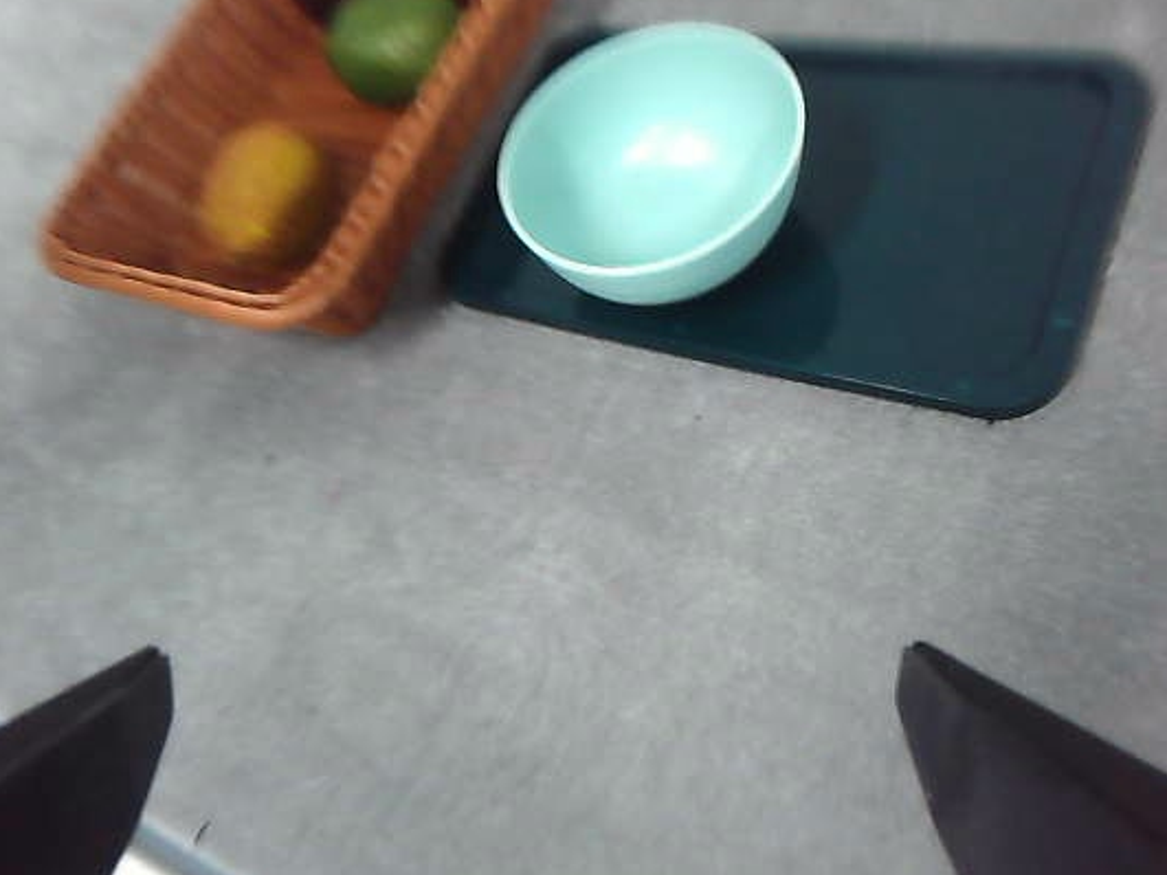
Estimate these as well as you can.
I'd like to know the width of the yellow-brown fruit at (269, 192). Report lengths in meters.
Looks like 0.057m.
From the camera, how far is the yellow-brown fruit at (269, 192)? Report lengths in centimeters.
That's 45.4cm.
